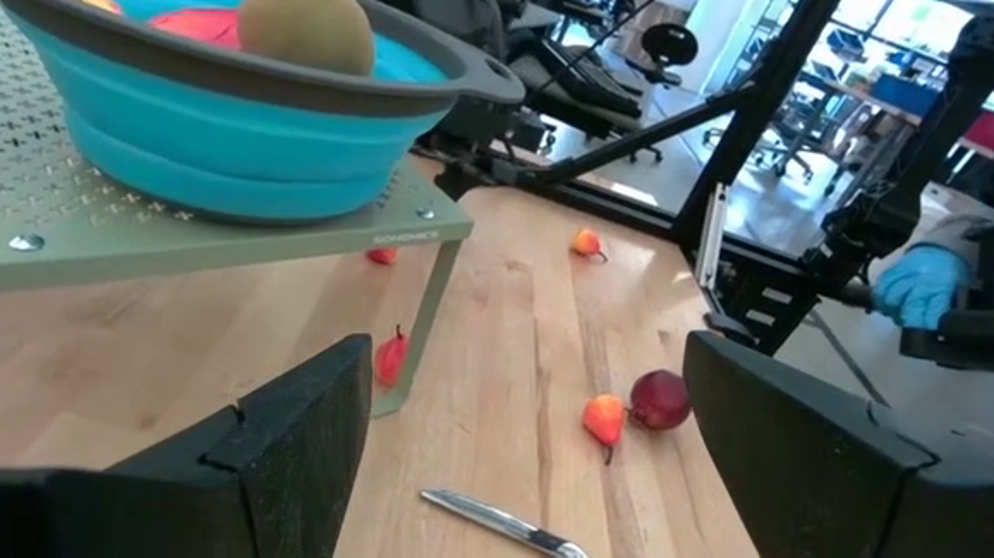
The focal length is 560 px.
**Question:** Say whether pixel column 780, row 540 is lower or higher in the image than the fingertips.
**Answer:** Pixel column 780, row 540 is lower in the image.

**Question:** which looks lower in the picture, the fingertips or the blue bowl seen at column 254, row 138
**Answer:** The fingertips are lower in the picture.

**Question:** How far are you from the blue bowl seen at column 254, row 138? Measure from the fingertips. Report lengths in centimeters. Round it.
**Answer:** That's about 13 cm.

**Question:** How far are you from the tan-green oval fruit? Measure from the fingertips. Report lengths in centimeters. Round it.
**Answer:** That's about 17 cm.

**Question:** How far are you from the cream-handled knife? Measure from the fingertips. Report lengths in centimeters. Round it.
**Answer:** That's about 26 cm.

